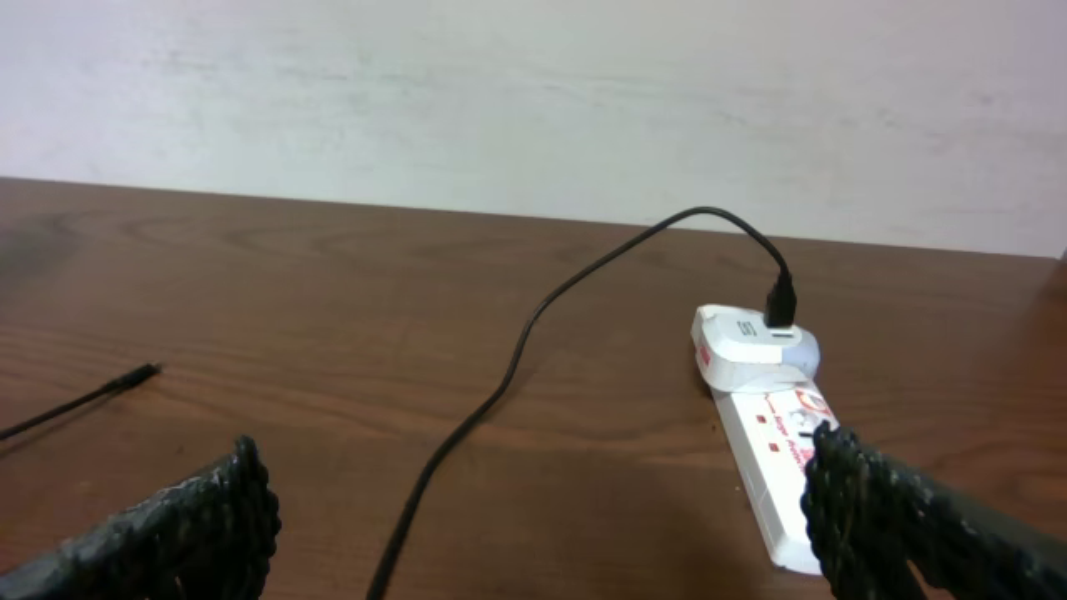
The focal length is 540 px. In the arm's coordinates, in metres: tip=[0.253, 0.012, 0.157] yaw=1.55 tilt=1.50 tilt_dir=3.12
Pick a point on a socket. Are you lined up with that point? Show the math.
Socket: pixel (771, 467)
Where the gripper would land, going straight down: below the picture
Error right in the picture ≈ 0.133 m
Error up in the picture ≈ 0.142 m
Picture right, in the arm's axes = (cos(yaw), sin(yaw)) = (cos(1.55), sin(1.55)) = (0.021, 1.000)
Picture up, in the arm's axes = (-sin(yaw), cos(yaw)) = (-1.000, 0.021)
Move = error right × picture right + error up × picture up = 0.133 × (0.021, 1.000) + 0.142 × (-1.000, 0.021) = (-0.139, 0.136) m
Target = tip + move = (0.253, 0.012) + (-0.139, 0.136) = (0.114, 0.148) m
Length of the move = √((-0.139)² + 0.136²) = 0.194 m
Lined up (within 0.02 m)? 0.194 ≥ 0.02, so no
